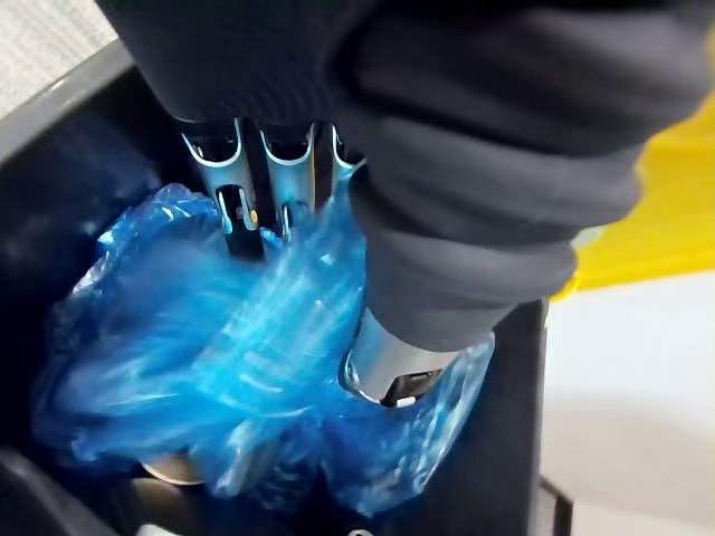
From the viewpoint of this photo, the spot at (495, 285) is 2.6 inches away.
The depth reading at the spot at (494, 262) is 2.5 inches.
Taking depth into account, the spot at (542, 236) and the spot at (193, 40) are 3.0 inches apart.
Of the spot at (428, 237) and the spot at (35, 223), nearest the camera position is the spot at (428, 237).
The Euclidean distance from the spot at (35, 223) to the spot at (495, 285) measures 7.0 inches.
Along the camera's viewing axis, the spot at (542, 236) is 2.5 inches out.
